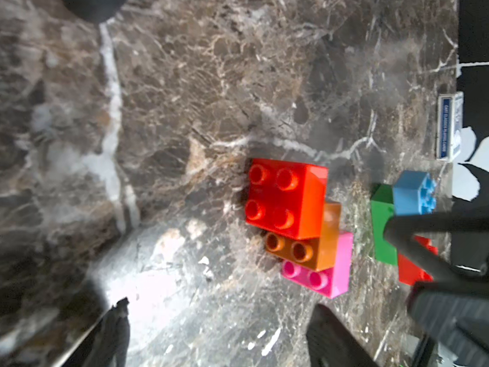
Input: need to line the fingers up with the blue brick near (414,200), which way, left or right?
Output: Right.
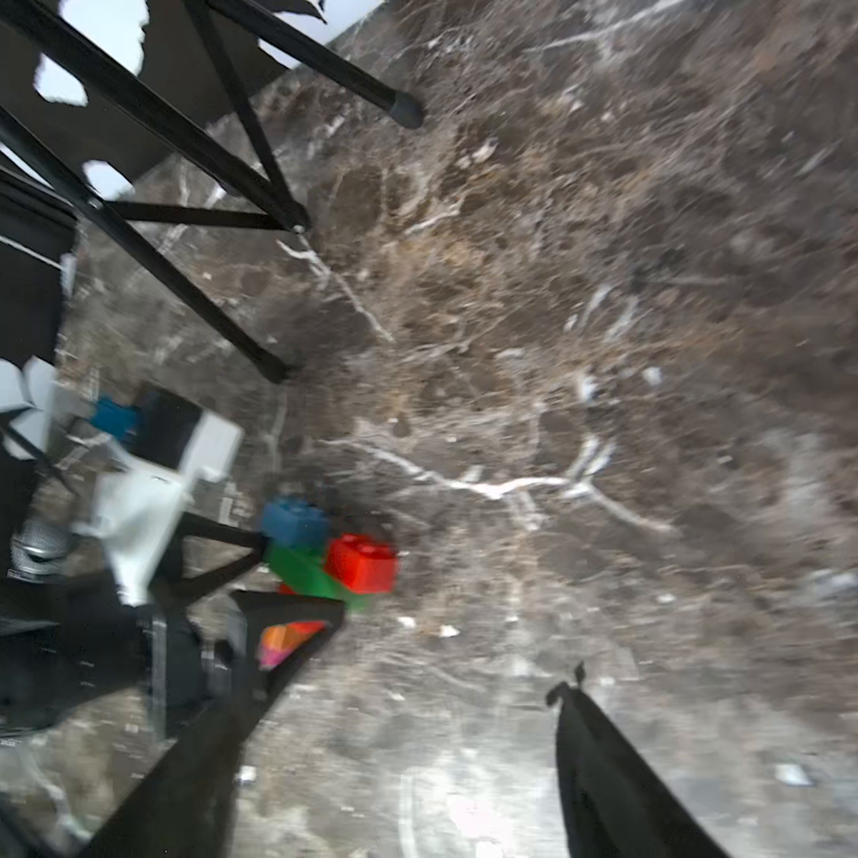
Input: need to line the fingers up with the blue brick near (295,525), which way, left or right?
Output: Left.
